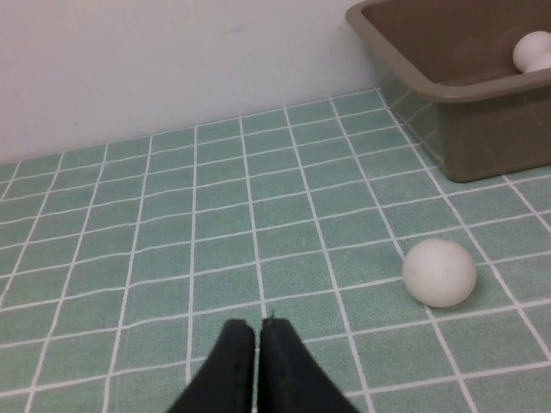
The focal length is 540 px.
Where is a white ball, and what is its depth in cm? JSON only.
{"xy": [438, 263], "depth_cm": 30.4}
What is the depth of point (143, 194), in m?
0.47
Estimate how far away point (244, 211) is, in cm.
42.5
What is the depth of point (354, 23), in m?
0.46
